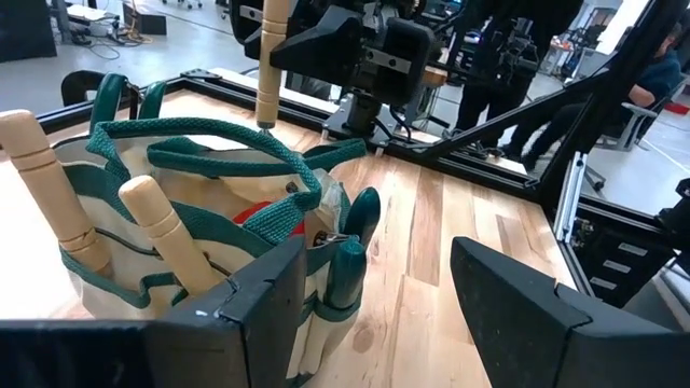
- left or right to line up w/ the pale wooden handle near (274, 26)? Reply in plain English.
- Left, judging by the image.
- How far does the arm still need to advance before the fingertips are even with the pale wooden handle near (274, 26)? Reply in plain English.
- 169 mm more.
- Work out how much the end effector should move sideways and vertically to point at the bag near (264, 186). Reply in plain English.
- Needs 48 mm to the left and 6 mm up to point at the bag.
- Tell me the sideways distance I'd have to cover to line up with the green loop handle near (274, 221). Reply in plain English.
- From here, 40 mm to the left.
- What distance along the pointing axis separates the jaws from the green loop handle near (274, 221)? Reply in plain English.
- About 34 mm, forward only.
- Find the depth of the bag. Reply in plain English.
- Roughly 158 mm.
